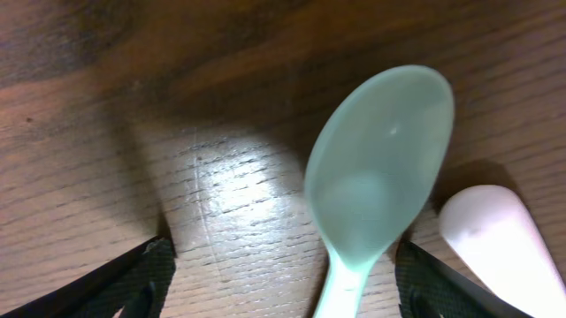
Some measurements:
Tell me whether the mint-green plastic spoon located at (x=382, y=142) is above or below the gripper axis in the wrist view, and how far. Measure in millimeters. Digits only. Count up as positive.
+46
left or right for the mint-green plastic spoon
right
